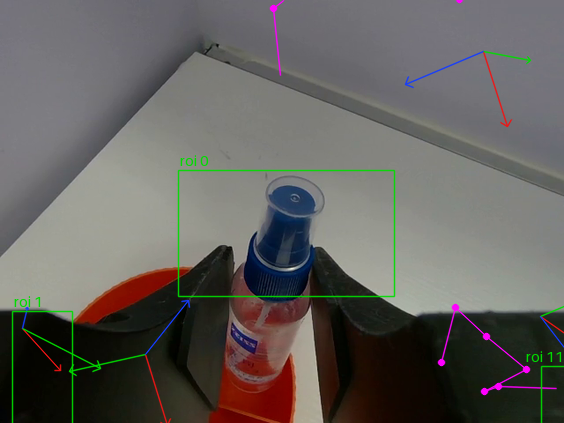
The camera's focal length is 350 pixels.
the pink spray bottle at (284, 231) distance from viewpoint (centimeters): 11.0
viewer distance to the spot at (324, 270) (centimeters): 11.2
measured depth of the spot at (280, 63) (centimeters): 45.8
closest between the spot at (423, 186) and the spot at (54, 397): spot at (54, 397)
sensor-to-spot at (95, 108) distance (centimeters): 37.6
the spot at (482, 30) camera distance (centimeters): 32.1
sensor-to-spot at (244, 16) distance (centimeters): 42.7
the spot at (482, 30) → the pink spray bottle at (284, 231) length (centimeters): 33.4
